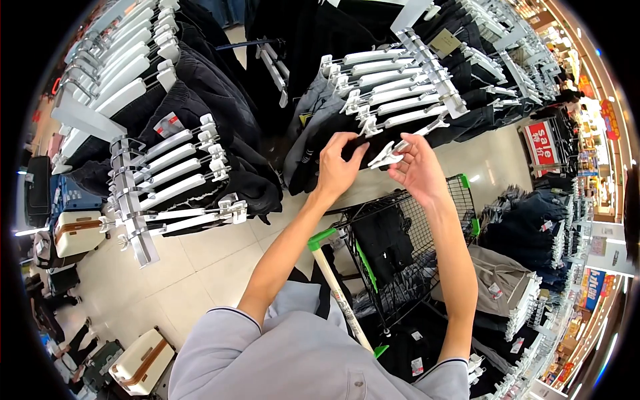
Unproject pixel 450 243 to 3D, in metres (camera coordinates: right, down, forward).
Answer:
(0.205, 0.050, 0.300)

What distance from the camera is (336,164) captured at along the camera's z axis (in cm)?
36.4

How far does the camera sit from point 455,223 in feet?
0.965

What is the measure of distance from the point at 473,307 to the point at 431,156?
298mm

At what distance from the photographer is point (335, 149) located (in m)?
0.363

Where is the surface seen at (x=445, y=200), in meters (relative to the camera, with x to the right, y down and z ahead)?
(0.186, -0.021, 0.289)

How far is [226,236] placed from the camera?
1.374 meters

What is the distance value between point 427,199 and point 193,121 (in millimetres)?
439

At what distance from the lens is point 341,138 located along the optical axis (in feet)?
1.204

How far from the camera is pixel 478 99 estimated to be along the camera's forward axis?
1.639 feet

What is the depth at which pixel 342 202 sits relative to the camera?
1525 millimetres

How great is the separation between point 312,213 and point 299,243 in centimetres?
6.3

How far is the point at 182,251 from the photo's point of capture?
3.889ft

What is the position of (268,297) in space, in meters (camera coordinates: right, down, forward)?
(-0.121, 0.166, 0.364)

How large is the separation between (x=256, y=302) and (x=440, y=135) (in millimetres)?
886

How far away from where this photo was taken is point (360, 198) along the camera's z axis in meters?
1.591

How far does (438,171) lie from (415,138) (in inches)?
2.48

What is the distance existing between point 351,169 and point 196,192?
0.309m
